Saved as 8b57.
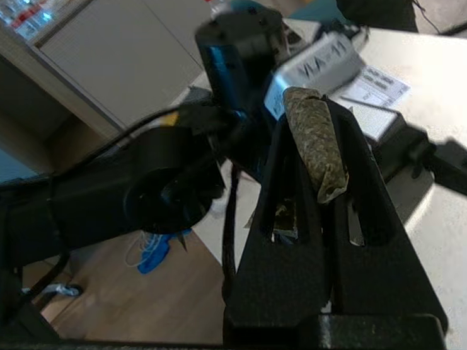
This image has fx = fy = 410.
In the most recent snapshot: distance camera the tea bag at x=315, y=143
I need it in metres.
0.105

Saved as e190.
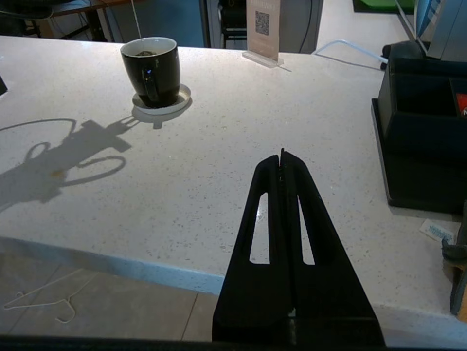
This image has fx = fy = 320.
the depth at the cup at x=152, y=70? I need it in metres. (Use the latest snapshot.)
0.480

